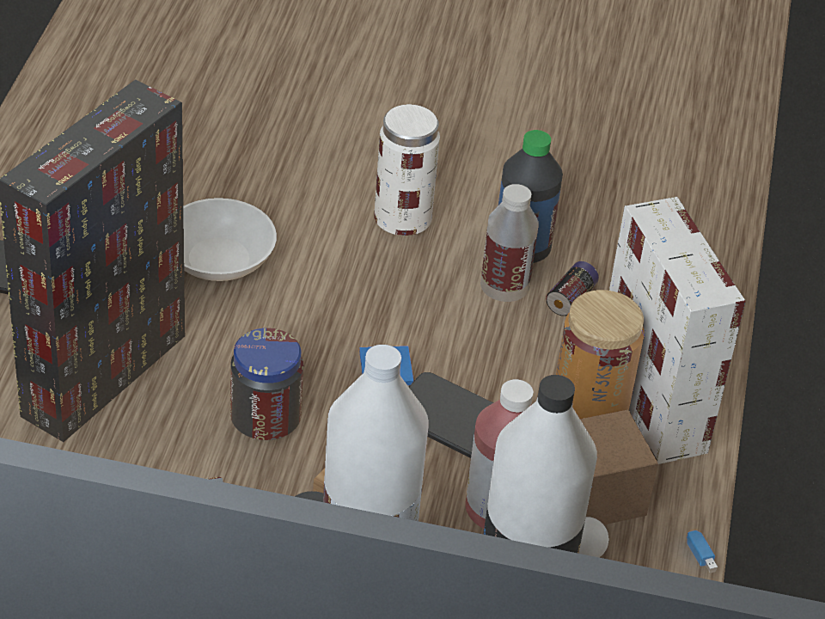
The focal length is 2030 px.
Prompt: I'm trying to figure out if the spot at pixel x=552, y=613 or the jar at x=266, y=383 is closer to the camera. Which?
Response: spot at pixel x=552, y=613

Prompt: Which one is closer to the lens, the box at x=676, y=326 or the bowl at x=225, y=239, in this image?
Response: box

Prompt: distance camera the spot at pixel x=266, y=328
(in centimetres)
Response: 204

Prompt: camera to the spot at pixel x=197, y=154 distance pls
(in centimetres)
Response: 238

